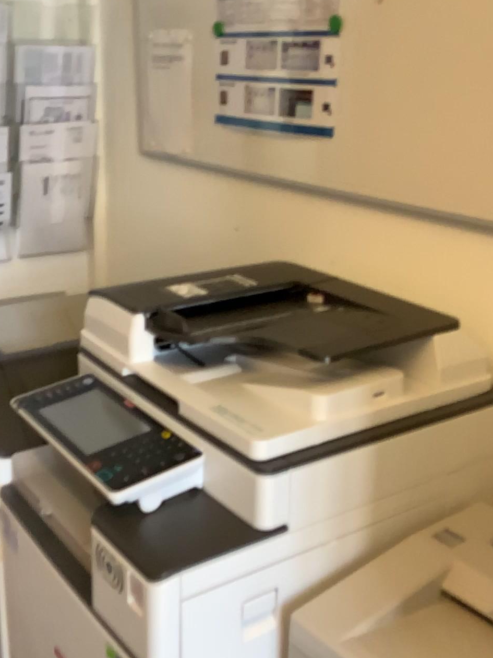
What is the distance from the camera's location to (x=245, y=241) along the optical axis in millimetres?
1992

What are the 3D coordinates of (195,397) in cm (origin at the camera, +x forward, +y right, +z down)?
(127, -8, 10)

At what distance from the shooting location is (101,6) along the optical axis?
2.29 meters

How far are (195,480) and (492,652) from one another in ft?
1.49

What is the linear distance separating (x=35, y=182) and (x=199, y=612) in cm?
158

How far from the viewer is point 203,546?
3.58 ft

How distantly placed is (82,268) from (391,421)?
1532 mm

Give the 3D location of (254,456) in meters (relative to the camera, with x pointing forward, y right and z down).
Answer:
(1.13, 0.01, 0.17)

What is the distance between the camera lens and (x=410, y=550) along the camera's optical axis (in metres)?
1.24

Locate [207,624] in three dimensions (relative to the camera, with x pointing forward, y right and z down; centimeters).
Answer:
(111, -5, 39)

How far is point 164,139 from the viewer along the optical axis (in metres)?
2.18

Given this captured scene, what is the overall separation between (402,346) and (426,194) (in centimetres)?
34

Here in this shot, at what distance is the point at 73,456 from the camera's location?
4.97ft

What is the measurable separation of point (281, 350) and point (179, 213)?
979 millimetres

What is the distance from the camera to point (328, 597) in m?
1.16

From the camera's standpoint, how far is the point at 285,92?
5.68 ft

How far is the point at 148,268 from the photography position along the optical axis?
2.39 m
